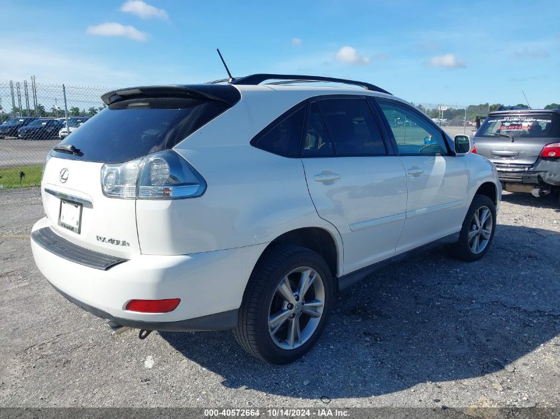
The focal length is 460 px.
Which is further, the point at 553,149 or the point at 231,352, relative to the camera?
the point at 553,149

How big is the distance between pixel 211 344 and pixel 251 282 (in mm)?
874

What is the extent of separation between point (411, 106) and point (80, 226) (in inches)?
119

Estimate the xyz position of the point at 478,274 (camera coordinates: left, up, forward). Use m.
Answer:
(-2.01, -0.66, 4.62)

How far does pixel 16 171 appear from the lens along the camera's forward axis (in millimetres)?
12617

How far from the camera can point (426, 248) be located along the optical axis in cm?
419

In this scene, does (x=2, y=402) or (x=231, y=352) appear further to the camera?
(x=231, y=352)

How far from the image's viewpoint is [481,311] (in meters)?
3.77

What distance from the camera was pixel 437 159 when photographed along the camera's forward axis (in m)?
4.18

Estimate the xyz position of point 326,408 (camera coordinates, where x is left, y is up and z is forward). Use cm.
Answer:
(-26, -112, 256)

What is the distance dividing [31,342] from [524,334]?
360cm

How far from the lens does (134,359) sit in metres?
3.07

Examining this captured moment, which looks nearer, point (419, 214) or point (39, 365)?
point (39, 365)

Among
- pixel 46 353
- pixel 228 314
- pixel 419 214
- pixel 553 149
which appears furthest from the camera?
pixel 553 149

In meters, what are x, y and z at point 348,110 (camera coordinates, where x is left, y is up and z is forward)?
(-0.53, 0.76, 3.51)

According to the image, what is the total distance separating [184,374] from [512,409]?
6.38 feet

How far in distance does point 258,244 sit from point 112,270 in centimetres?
79

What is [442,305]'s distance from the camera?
12.7 feet

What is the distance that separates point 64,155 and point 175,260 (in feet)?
3.97

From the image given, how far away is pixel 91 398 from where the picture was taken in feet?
8.67

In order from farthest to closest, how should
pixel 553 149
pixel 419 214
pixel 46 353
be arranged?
pixel 553 149
pixel 419 214
pixel 46 353

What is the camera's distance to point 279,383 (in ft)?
9.18

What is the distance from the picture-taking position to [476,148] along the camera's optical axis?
841 cm
